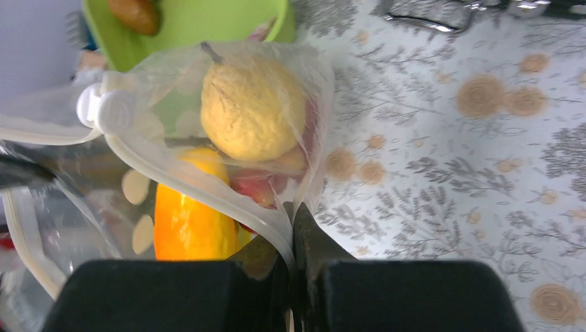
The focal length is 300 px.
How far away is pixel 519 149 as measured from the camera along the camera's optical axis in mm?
304

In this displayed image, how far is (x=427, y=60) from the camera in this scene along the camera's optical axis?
340mm

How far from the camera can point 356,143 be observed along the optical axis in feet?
1.23

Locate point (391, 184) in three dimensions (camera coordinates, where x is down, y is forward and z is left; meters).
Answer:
(0.018, 0.358, -0.115)

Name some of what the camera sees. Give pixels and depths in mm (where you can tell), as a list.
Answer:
- yellow pear (252, 107)
- orange fruit (190, 218): 181 mm
- white slider (114, 111)

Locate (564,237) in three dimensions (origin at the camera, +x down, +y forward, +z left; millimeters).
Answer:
(66, 289, -262)

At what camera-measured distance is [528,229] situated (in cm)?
30.1

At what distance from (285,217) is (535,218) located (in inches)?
12.09

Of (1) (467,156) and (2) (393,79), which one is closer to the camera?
(1) (467,156)

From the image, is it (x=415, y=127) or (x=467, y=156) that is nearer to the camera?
(x=467, y=156)

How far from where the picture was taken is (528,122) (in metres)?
0.30

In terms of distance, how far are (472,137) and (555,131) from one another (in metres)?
0.07

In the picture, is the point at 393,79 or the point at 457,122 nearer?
the point at 457,122

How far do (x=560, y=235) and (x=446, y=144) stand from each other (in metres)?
0.14

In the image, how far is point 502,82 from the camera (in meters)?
0.31

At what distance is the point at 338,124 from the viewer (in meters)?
0.39

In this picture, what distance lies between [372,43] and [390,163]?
0.15 meters

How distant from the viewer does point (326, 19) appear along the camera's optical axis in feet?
1.29
